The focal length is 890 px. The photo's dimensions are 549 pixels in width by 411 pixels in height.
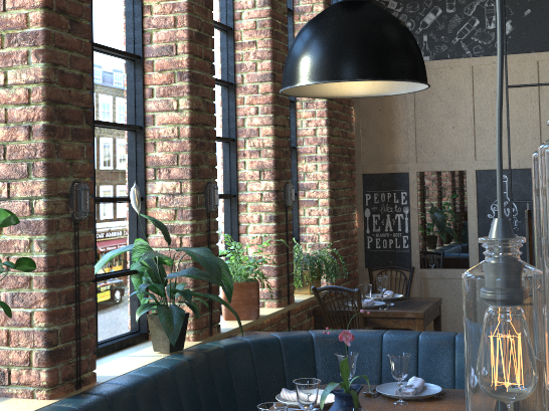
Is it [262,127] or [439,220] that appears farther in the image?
[439,220]

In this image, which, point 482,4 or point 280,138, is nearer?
point 280,138

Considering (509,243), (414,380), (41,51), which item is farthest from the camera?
(414,380)

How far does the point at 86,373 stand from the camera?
10.7 feet

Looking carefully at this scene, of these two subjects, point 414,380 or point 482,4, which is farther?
point 482,4

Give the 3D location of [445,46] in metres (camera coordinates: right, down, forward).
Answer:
(1.35, -1.26, 6.99)

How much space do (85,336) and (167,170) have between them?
3.84 ft

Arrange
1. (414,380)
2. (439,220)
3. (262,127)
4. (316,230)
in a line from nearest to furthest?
1. (414,380)
2. (262,127)
3. (316,230)
4. (439,220)

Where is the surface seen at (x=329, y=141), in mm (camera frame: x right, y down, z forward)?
(400, -473, 6493)

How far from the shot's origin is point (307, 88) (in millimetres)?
3321

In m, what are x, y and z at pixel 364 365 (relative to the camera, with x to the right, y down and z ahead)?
(0.43, 0.76, 4.28)

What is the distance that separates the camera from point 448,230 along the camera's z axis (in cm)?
700

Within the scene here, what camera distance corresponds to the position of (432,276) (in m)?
7.05

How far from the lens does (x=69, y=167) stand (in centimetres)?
317

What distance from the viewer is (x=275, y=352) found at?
13.9 feet

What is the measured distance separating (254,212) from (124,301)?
143 cm

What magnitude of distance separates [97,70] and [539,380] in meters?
3.35

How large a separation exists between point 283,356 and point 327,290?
1.43m

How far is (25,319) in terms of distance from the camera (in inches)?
121

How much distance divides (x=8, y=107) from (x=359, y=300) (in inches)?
117

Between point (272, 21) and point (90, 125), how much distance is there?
2288mm

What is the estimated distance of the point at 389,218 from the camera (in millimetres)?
7155

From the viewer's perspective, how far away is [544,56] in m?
6.73
